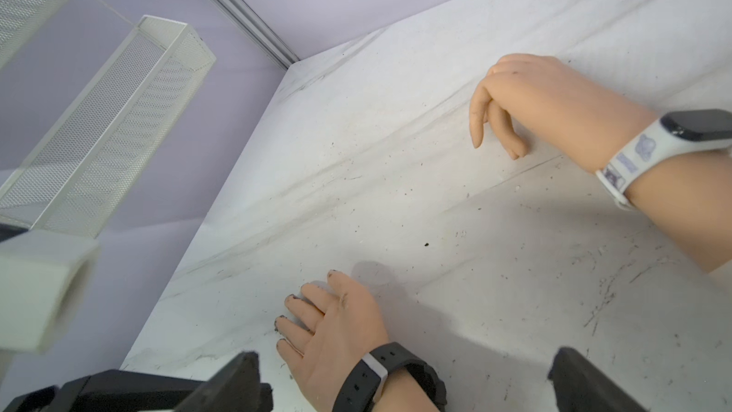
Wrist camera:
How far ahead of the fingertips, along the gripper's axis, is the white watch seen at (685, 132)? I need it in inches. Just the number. 2.7
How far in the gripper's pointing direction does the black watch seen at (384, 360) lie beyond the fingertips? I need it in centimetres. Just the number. 5.8
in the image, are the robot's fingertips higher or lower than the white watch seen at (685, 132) lower
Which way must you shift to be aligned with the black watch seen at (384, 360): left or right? left
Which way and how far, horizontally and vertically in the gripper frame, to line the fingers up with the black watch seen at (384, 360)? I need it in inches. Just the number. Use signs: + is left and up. [0.4, -3.0]
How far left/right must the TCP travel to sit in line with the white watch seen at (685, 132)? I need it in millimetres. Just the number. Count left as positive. -122
